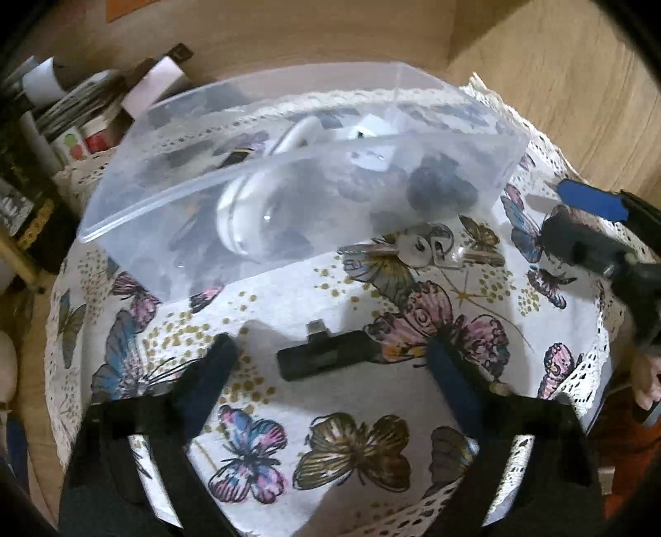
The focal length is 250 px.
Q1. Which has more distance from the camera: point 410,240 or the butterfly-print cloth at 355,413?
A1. point 410,240

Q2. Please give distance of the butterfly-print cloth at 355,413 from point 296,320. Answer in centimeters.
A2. 5.5cm

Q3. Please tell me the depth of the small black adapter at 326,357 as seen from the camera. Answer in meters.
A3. 0.116m

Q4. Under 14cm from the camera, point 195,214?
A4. yes

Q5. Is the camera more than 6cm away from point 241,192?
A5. yes

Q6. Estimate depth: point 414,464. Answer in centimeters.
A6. 8.7cm

